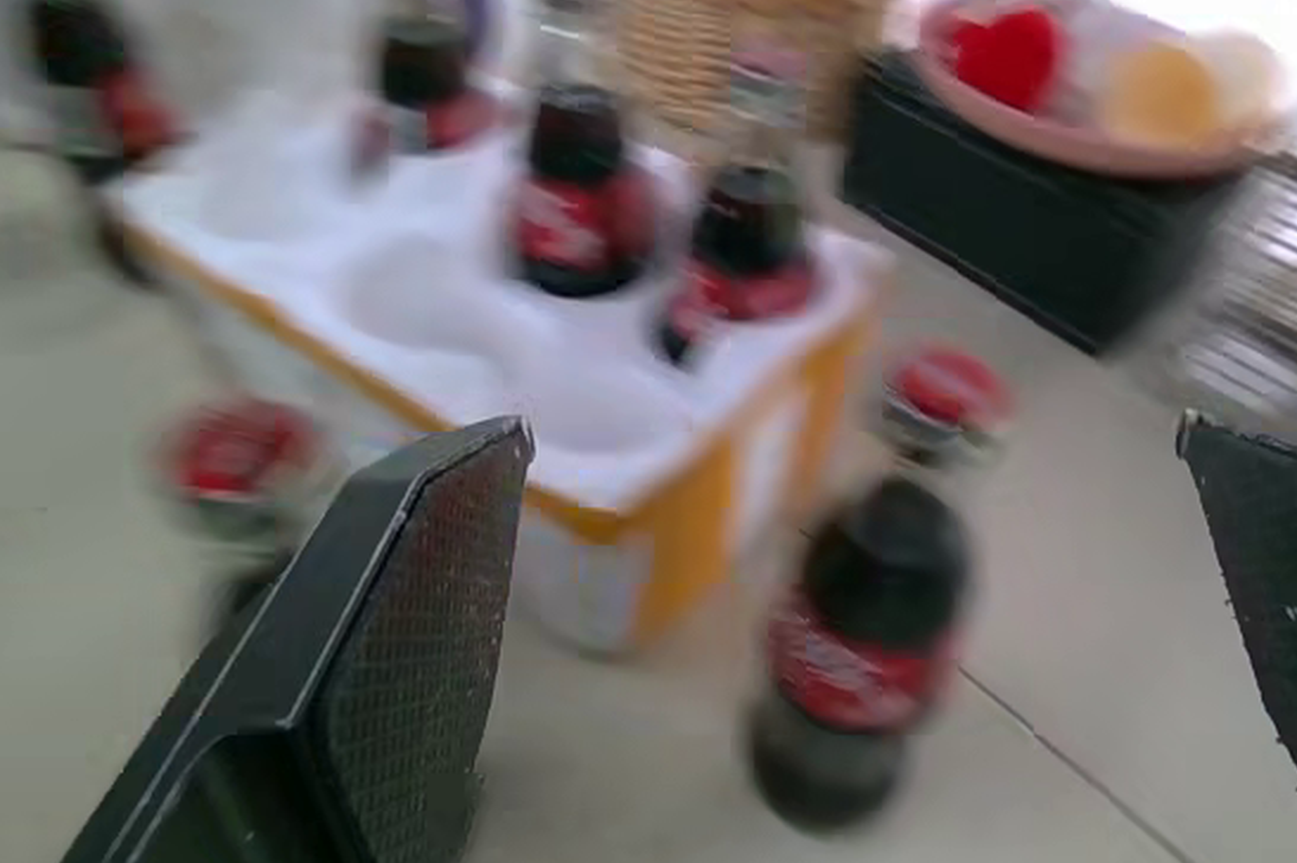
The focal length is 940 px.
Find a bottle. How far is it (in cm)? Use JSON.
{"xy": [864, 629], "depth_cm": 23.9}
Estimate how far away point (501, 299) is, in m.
0.323
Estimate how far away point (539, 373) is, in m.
0.306
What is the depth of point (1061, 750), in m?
0.332
